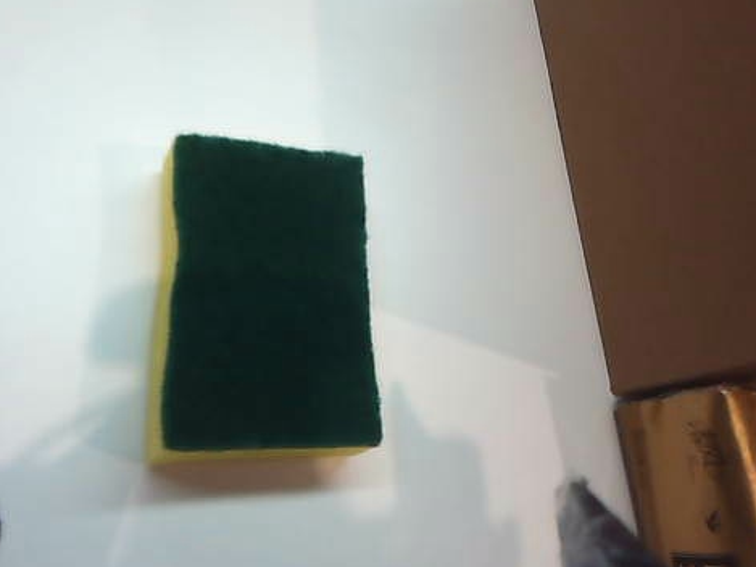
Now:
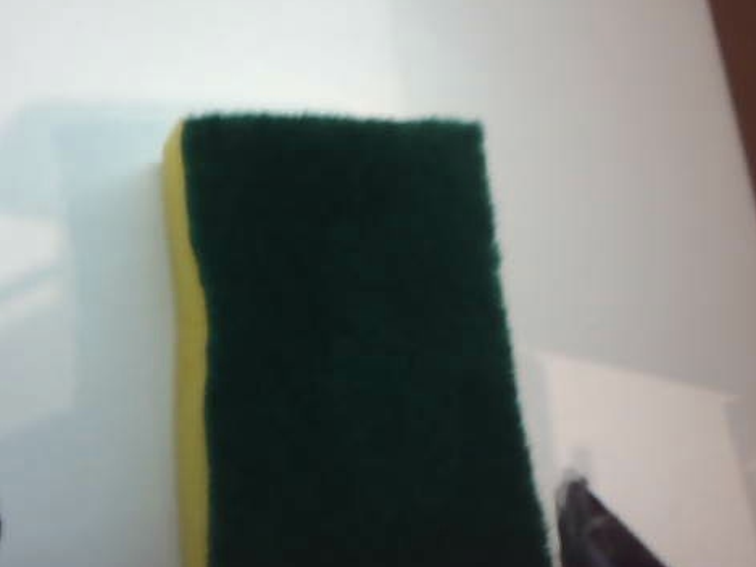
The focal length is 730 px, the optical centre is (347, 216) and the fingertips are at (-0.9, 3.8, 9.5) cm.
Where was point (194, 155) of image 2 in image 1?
[180, 155]
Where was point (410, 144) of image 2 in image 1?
[314, 164]
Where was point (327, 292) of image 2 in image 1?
[252, 244]
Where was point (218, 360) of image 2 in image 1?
[182, 271]
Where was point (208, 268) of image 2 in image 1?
[181, 219]
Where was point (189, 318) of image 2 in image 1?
[167, 254]
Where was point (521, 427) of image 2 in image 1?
[370, 340]
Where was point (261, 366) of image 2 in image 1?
[207, 280]
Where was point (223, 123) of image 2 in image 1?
[199, 139]
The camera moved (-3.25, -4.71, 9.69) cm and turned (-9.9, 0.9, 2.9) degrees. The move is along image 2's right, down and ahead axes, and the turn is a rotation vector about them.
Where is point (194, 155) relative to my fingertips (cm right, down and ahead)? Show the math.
In image 1: (180, 155)
Lens distortion: small
With the camera's turn undone = (180, 155) rotated by (9.9, -0.9, -2.9) degrees = (157, 34)
Disparity in y = 34 − 155 = -121 px
Pixels from centre = 34 − 216 = -182 px
Depth = (focal length × move down − pixels from centre × move ahead) ÷ disparity = (730 × (-4.71) − (-182) × 9.69) ÷ (-121) = (-3438.3 − (-1763.58)) ÷ (-121) = -1674.72 ÷ (-121) = 13.8 cm
Right of the camera = (x − centre x) × depth ÷ focal length = (194 − 347) × 13.8 ÷ 730 = -2.9 cm
Down from the camera = (y − centre y) × depth ÷ focal length = (155 − 216) × 13.8 ÷ 730 = -1.2 cm
From the fingertips = (right, down, depth) − fingertips = (-2.9, -1.2, 13.8) − (-0.9, 3.8, 9.5) = (-2.0, -5.0, 4.3) cm
Would closing now pinch that exact spot? no
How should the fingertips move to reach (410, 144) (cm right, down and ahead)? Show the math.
In image 1: (314, 164)
Lens distortion: small
With the camera's turn undone = (314, 164) rotated by (9.9, -0.9, -2.9) degrees = (295, 36)
Disparity in x = 295 − 410 = -115 px
Pixels from centre = 295 − 347 = -52 px
Depth = (focal length × move right − pixels from centre × move ahead) ÷ disparity = (730 × (-3.25) − (-52) × 9.69) ÷ (-115) = (-2372.5 − (-503.88)) ÷ (-115) = -1868.62 ÷ (-115) = 16.2 cm
Right of the camera = (x − centre x) × depth ÷ focal length = (410 − 347) × 16.2 ÷ 730 = 1.4 cm
Down from the camera = (y − centre y) × depth ÷ focal length = (144 − 216) × 16.2 ÷ 730 = -1.6 cm
From the fingertips = (right, down, depth) − fingertips = (1.4, -1.6, 16.2) − (-0.9, 3.8, 9.5) = (2.3, -5.4, 6.7) cm
Would closing now pinch that exact spot? no
